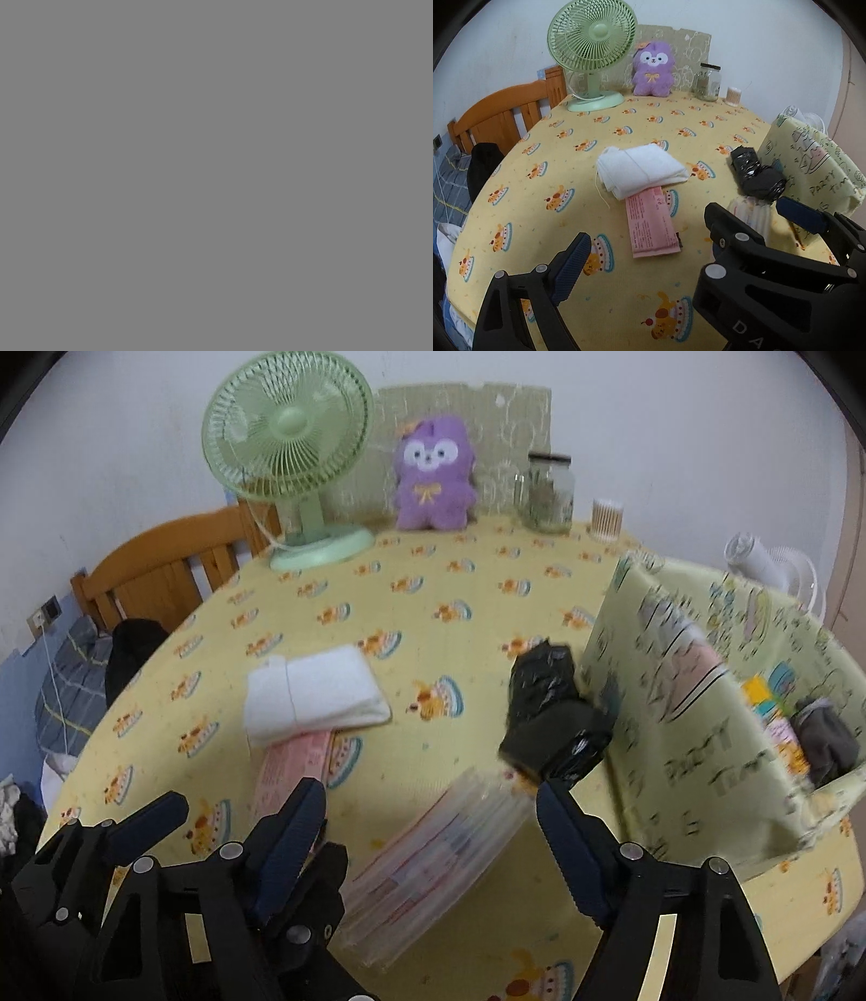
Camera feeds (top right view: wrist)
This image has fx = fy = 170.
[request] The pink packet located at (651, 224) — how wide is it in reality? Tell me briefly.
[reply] 1.5 inches wide.
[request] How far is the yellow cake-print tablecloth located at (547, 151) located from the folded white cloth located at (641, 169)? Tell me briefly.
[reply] About 7.4 inches apart.
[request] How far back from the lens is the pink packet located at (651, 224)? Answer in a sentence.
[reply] Its depth is about 5.7 inches.
